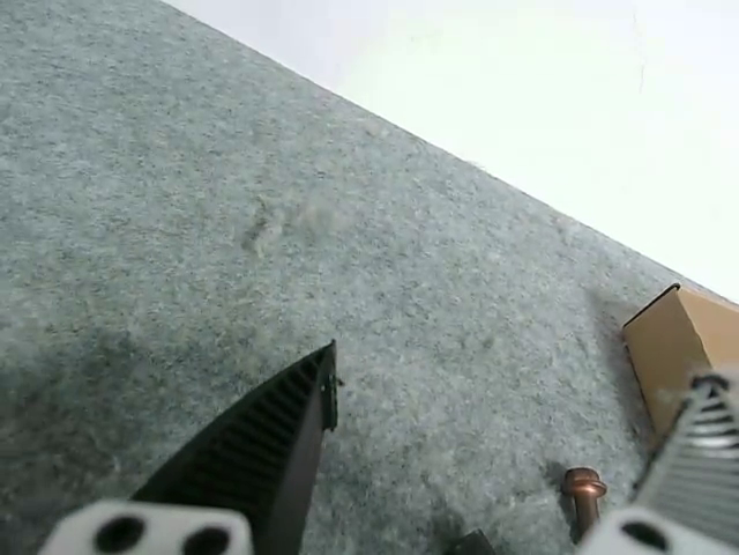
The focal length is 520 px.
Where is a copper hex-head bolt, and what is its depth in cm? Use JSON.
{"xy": [583, 486], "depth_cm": 24.2}
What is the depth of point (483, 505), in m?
0.23
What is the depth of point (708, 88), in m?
0.38
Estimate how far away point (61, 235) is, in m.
0.23
